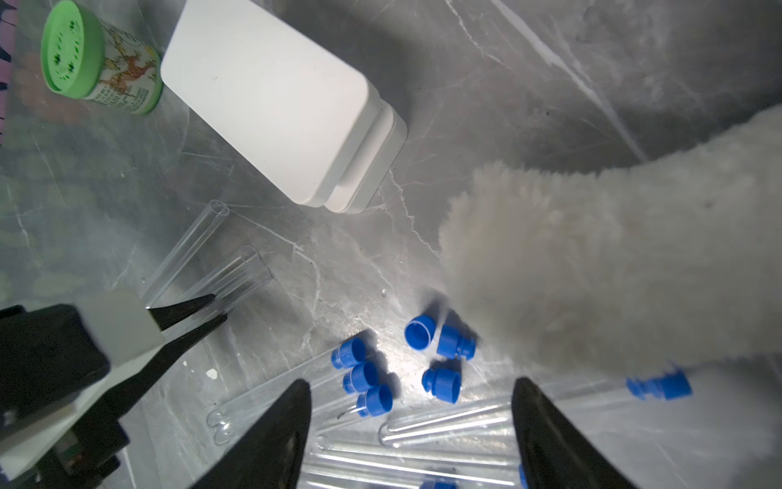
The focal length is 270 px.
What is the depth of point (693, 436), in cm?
12.4
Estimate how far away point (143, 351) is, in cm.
16.0
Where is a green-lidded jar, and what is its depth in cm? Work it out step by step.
Location: (99, 65)
Opposite edges: (81, 98), (118, 29)
Span in pixels = √((118 − 81)² + (98 − 29)²) = 78 px
Physical span ≈ 6.1 cm
Distance = focal length × physical span / span in pixels = 270 × 6.1 / 78 = 21.1 cm
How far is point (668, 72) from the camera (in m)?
0.127
